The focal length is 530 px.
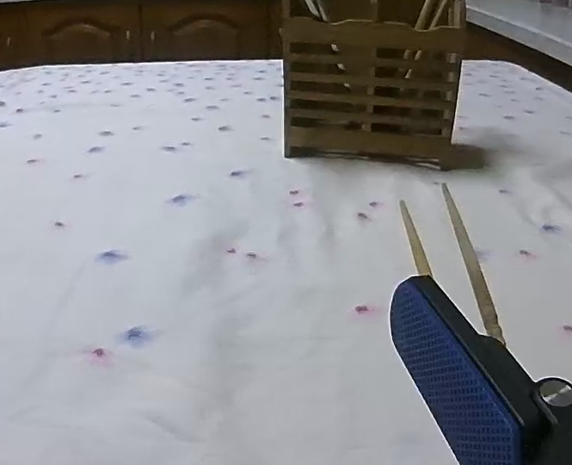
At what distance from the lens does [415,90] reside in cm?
40.5

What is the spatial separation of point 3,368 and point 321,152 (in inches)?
12.24

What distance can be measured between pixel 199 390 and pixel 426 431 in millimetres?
98

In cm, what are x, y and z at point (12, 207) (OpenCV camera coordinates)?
(-18.9, -1.3, 33.6)

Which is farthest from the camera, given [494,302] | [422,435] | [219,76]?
[219,76]

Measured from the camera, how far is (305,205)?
1.214 ft

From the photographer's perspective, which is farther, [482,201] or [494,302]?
[482,201]

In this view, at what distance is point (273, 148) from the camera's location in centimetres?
45.3

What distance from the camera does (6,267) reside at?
10.96 inches

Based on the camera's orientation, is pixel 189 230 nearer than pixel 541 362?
No

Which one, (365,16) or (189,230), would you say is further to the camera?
(365,16)

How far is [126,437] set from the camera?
0.643 feet

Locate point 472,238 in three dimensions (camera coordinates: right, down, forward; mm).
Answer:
(125, 8, 339)

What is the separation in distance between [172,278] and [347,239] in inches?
4.43

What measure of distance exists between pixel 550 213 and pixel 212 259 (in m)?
0.251

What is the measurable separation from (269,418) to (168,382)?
0.155ft

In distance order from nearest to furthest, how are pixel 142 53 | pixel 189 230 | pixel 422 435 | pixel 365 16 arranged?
pixel 422 435, pixel 189 230, pixel 365 16, pixel 142 53

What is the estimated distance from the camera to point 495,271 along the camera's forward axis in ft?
1.014

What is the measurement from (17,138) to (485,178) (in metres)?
0.417

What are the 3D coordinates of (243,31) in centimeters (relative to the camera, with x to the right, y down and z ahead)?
(-10.5, -54.0, 136.4)

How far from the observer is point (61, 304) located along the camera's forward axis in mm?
259

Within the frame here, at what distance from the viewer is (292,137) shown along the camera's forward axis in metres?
0.436

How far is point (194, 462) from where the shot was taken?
190mm
